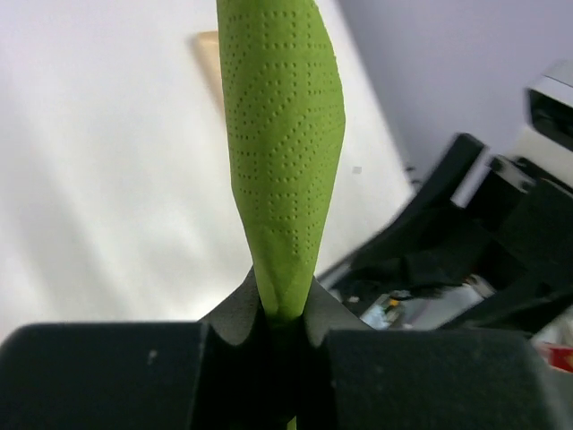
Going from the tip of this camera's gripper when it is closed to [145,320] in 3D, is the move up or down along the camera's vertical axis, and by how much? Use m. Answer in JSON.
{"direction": "down", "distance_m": 0.087}

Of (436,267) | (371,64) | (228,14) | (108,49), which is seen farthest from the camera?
(371,64)

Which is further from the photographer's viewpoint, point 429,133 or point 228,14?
point 429,133

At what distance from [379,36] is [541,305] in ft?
2.339

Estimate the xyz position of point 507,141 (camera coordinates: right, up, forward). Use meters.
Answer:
(0.421, 0.145, 0.666)

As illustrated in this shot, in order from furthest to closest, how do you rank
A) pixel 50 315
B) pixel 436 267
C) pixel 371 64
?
pixel 371 64, pixel 50 315, pixel 436 267

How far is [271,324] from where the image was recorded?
88mm

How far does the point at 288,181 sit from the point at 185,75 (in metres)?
0.430

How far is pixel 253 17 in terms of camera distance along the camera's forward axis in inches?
2.72

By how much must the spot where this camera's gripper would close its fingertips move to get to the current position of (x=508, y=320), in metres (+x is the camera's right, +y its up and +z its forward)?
(0.129, -0.040, 0.047)

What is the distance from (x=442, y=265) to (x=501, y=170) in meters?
0.081

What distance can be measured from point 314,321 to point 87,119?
1.256 ft

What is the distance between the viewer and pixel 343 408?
0.031 meters

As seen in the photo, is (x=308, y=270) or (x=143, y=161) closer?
(x=308, y=270)

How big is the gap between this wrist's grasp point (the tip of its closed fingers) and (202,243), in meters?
0.289

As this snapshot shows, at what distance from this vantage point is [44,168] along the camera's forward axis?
335mm

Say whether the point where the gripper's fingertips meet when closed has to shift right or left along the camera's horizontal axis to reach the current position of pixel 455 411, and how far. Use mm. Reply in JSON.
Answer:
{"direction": "right", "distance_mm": 18}

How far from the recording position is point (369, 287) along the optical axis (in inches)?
22.04

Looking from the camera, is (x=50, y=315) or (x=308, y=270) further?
(x=50, y=315)

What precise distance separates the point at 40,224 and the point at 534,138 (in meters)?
0.400

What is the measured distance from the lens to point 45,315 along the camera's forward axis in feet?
1.027

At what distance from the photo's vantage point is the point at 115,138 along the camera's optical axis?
0.382 meters

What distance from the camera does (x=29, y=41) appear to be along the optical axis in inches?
13.72

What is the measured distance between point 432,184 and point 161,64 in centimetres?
36.0

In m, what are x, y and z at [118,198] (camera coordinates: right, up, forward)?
(-0.179, 0.020, 0.372)

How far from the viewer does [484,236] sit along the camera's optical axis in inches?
9.42

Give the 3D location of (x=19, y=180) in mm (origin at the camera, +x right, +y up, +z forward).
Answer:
(-248, 34, 321)
